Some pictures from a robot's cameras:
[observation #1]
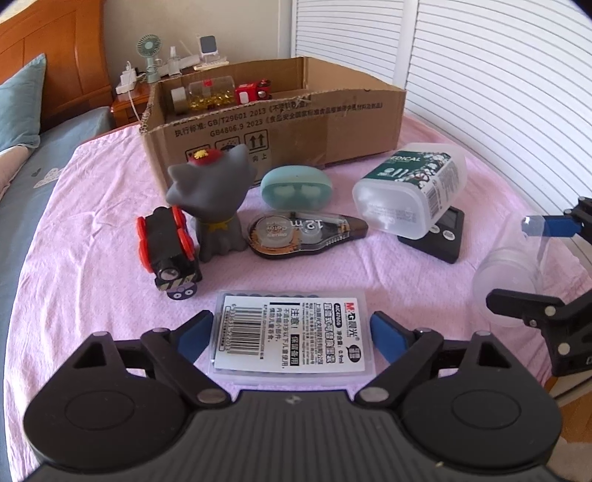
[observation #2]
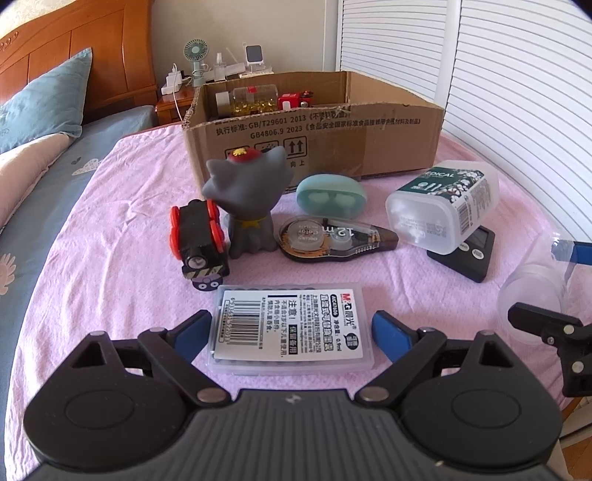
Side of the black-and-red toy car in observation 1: left.
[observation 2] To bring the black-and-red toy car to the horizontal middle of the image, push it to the right.
